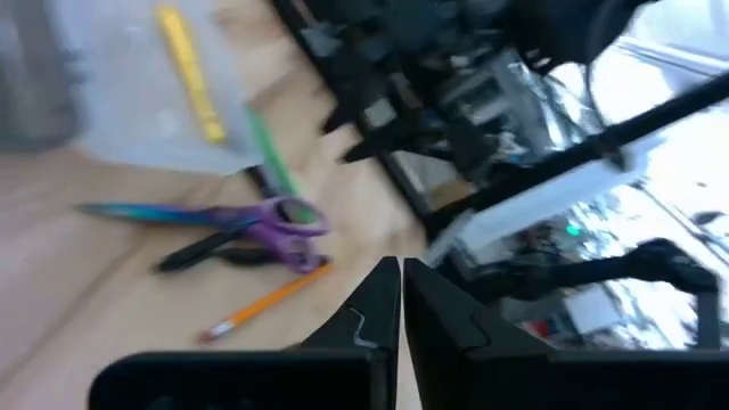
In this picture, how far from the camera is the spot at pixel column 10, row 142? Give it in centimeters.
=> 18.2 cm.
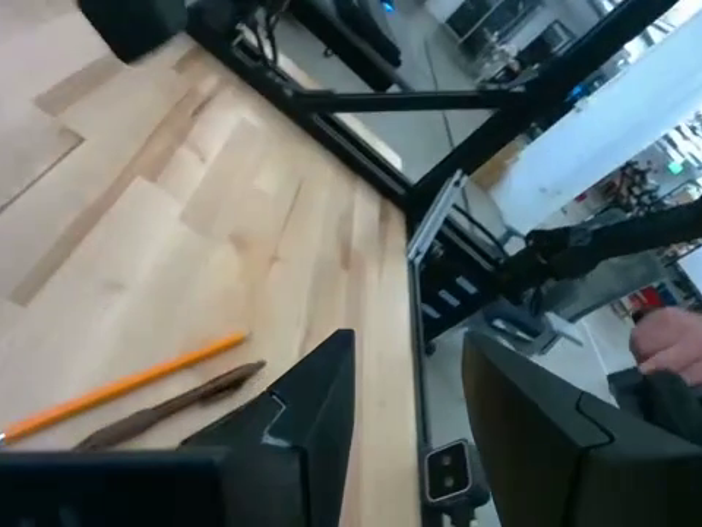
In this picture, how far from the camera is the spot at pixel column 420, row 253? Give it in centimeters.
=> 67.0 cm.
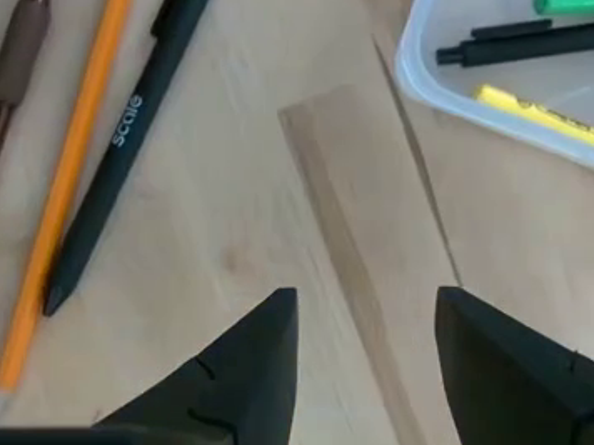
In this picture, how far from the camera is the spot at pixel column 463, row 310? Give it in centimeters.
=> 9.4 cm.
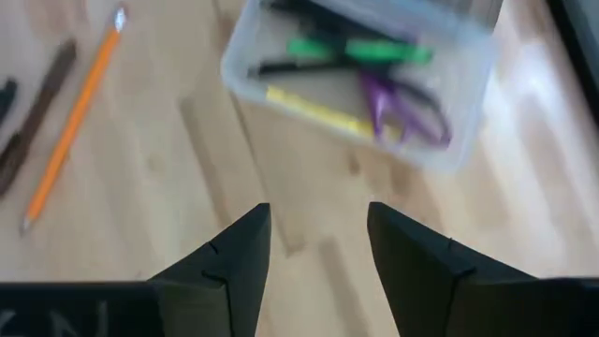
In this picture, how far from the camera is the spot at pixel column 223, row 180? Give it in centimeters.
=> 25.8 cm.
